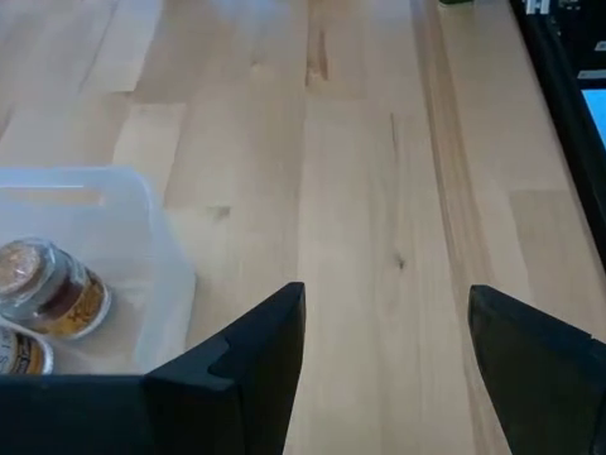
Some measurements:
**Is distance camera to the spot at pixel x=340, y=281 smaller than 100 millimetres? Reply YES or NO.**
NO.

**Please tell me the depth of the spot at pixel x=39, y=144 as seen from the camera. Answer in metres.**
Roughly 0.326 metres.

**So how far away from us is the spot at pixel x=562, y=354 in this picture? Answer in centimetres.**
Roughly 6.3 centimetres.

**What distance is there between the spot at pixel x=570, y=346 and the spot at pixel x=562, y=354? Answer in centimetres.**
Roughly 0.4 centimetres.

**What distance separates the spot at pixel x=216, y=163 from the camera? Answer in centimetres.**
Roughly 29.9 centimetres.

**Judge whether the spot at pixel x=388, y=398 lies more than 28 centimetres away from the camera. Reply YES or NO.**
NO.

